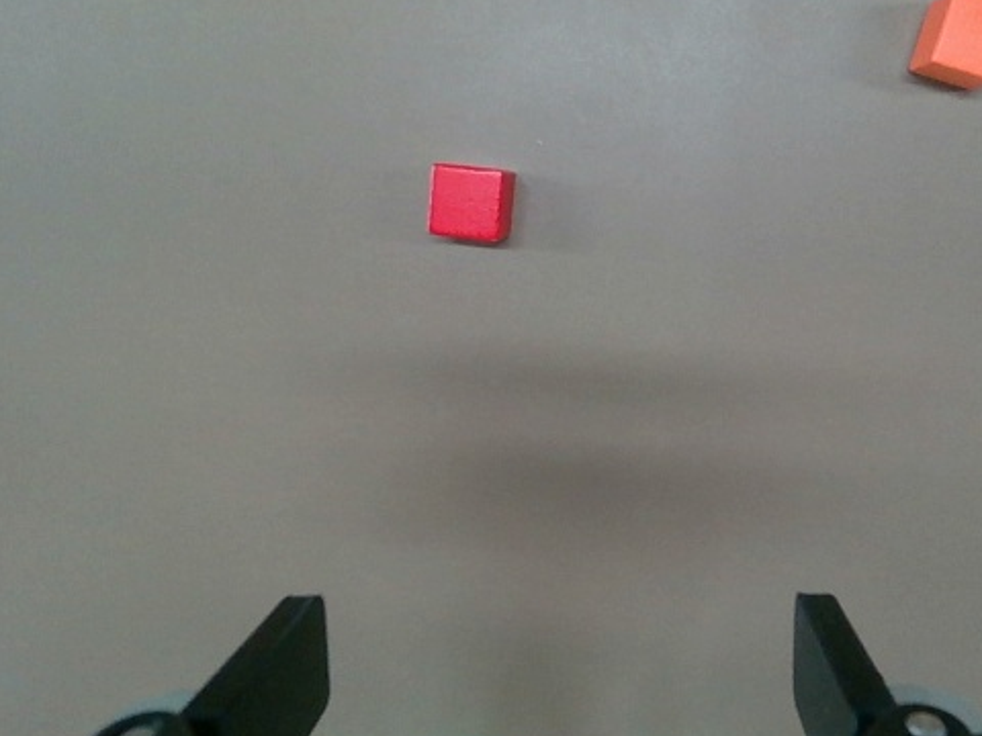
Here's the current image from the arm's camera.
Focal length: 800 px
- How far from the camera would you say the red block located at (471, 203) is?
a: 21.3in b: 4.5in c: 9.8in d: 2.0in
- a
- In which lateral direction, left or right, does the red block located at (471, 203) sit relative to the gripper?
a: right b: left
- b
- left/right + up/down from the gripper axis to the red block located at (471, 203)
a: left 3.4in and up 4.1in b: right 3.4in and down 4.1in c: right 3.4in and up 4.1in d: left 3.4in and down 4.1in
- a
